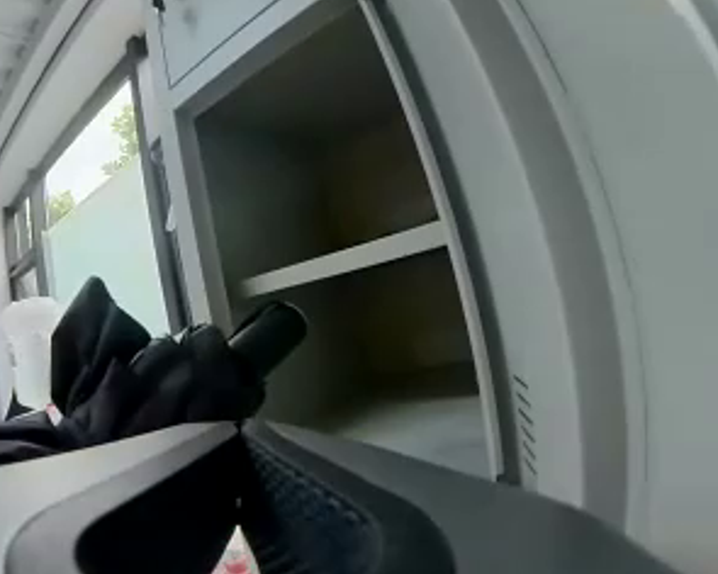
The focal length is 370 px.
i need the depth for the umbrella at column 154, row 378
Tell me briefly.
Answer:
Its depth is about 0.148 meters.
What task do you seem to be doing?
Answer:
Putting a folded black umbrella into a cabinet
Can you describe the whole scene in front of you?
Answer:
A grey cabinet stands open, showing two empty compartments divided by a shelf. A bundled black item that looks like a folded umbrella is at the gripper, near the lower compartment. To the left is a window with some green leaves visible outside.
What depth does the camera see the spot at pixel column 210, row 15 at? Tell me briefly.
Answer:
About 0.306 meters from the camera.
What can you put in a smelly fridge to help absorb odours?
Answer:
An open box of baking soda
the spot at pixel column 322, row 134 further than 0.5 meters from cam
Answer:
Yes
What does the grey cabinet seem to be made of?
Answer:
Painted metal
